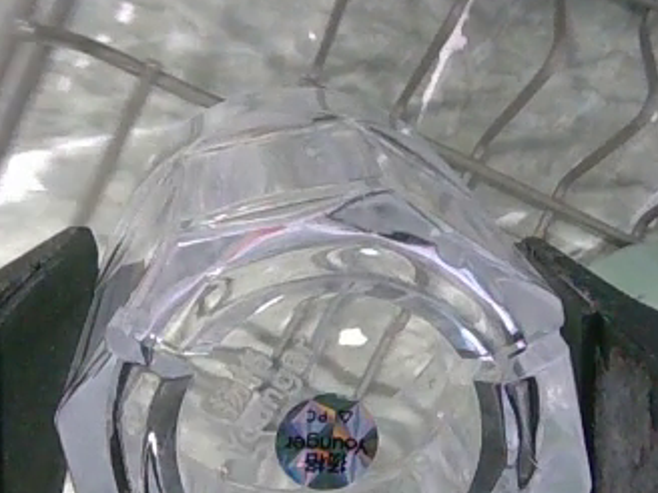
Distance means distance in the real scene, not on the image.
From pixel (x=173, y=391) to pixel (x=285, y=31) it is 169 millimetres.
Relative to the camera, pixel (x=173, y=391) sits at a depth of 104 millimetres.
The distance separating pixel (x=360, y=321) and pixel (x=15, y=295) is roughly 47 millimetres.
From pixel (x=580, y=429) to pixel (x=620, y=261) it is 144 millimetres.
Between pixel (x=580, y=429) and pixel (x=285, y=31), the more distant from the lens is pixel (x=285, y=31).
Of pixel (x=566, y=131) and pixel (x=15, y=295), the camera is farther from pixel (x=566, y=131).
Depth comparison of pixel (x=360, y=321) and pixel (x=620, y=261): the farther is pixel (x=620, y=261).
